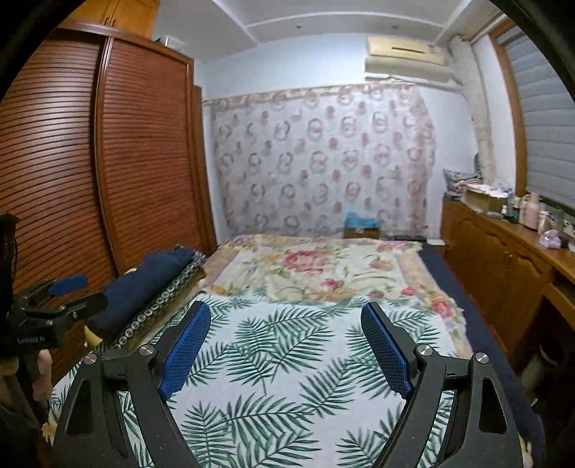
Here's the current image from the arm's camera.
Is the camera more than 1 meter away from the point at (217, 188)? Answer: yes
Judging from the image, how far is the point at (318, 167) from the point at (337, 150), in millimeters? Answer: I'd say 247 millimeters.
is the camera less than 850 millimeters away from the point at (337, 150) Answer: no
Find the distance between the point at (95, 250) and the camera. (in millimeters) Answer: It's about 651 millimeters away.
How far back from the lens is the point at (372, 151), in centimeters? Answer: 180.2 centimeters or so.
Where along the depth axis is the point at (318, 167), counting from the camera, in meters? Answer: It's 1.971 meters away.
